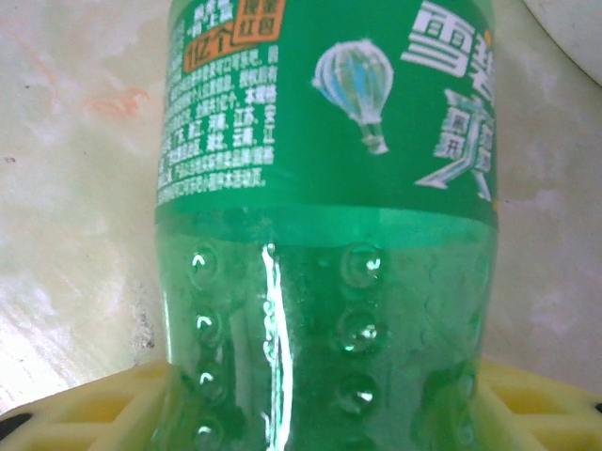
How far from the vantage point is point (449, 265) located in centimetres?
6.5

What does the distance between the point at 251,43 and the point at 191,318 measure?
51mm

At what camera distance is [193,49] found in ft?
0.24

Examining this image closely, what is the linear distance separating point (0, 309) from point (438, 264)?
10.8 cm

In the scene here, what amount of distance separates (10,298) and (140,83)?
0.07m

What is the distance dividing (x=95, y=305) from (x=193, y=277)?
0.05 m

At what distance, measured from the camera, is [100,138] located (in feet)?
0.33

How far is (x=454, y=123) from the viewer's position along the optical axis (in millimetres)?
67

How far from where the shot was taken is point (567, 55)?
0.369 ft

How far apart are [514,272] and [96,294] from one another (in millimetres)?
116

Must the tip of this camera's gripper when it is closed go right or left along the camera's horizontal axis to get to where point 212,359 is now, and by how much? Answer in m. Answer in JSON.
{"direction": "left", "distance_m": 0.018}

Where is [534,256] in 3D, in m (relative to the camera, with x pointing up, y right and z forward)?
(-0.009, 0.067, 0.105)

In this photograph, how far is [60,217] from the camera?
98 mm

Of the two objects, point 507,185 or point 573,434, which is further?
point 507,185

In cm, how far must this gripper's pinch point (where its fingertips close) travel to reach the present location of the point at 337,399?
3.7

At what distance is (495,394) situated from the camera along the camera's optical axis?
6.7 centimetres

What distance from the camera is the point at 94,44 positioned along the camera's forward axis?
4.11 inches

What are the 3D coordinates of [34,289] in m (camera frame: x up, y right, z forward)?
(-0.017, -0.071, 0.095)

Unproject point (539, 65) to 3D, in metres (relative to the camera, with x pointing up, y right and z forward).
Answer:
(0.050, 0.073, 0.113)

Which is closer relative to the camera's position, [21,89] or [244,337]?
[244,337]

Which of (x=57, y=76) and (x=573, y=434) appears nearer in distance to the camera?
(x=573, y=434)

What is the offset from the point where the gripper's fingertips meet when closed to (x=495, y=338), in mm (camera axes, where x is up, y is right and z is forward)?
(5, 52, 9)

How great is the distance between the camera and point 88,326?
9.5cm

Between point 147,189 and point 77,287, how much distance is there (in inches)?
1.25

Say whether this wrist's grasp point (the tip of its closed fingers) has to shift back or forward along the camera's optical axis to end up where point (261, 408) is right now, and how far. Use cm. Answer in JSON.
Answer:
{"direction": "back", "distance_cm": 3.4}
